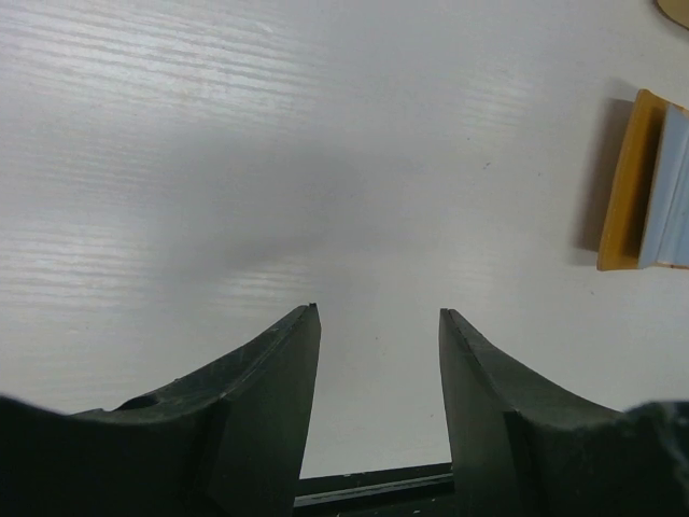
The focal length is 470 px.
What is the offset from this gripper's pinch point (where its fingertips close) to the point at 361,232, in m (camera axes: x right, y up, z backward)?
(-0.002, 0.032, -0.096)

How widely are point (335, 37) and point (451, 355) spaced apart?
0.167 m

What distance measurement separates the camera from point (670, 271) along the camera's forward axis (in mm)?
313

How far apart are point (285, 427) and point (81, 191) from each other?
15.5 cm

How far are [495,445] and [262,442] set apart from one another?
4.5cm

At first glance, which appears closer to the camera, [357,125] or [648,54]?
[357,125]

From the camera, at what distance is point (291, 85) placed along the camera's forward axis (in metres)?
0.218

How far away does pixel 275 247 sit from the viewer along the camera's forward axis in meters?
0.235

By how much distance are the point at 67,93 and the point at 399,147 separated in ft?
0.474

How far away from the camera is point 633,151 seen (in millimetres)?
245

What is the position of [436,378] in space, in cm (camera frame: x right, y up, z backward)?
(5.7, -7.3, -28.1)

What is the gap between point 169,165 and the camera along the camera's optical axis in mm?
214

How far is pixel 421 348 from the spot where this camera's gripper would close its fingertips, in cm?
13.3

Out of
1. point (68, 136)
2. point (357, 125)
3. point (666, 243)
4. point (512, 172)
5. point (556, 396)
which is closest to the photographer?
point (556, 396)

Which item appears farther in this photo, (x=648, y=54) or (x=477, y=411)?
(x=648, y=54)

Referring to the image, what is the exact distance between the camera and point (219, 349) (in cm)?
24.1

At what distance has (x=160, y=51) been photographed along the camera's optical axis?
0.203 meters

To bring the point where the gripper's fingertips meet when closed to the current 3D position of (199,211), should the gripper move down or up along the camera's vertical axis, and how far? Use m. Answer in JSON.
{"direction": "up", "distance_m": 0.040}

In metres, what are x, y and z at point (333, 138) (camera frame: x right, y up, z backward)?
(-0.005, 0.058, -0.229)

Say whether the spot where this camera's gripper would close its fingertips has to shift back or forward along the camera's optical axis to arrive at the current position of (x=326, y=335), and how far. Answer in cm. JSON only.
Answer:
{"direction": "forward", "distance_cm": 10.5}

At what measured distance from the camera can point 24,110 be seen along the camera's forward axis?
0.645ft

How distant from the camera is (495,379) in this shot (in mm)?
84

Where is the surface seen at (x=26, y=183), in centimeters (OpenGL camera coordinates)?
(-12.8, 3.0, -20.3)

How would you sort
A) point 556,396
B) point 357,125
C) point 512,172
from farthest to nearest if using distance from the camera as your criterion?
point 512,172 → point 357,125 → point 556,396

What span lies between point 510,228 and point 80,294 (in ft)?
0.731

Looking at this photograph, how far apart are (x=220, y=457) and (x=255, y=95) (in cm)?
18.0

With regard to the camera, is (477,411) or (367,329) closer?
(477,411)
